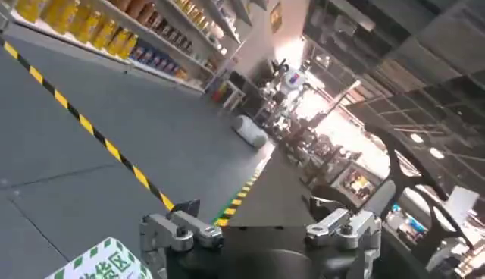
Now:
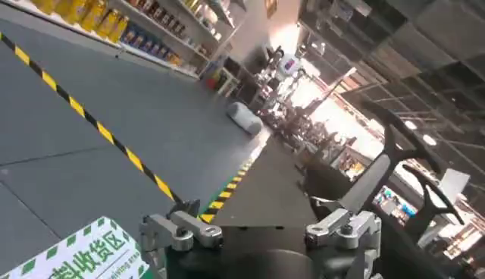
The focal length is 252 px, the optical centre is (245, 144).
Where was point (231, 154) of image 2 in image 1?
[236, 168]
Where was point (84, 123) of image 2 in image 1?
[93, 141]
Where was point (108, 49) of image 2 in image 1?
[118, 66]
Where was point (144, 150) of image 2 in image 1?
[149, 166]
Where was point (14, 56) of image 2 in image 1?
[29, 75]
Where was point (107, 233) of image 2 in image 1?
[113, 255]
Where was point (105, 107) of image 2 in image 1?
[113, 124]
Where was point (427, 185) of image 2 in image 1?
[434, 206]
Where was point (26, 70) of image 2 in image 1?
[39, 89]
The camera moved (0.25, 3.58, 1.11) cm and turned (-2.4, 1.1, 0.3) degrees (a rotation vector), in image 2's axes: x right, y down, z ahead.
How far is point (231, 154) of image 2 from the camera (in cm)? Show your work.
Match in image 1: (236, 168)
Lens distortion: small
Without the rotation = (236, 168) rotated by (2.4, -1.1, -0.3) degrees = (231, 157)
Shift in y = 157 - 154 = 3 px, too small to triangulate
Depth ≈ 250.2 cm
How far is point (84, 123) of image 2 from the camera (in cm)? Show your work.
Match in image 1: (93, 141)
Lens distortion: small
Without the rotation = (93, 141) rotated by (2.4, -1.1, -0.3) degrees = (86, 131)
Shift in y = 131 - 123 = 8 px, too small to triangulate
Depth ≈ 112.0 cm
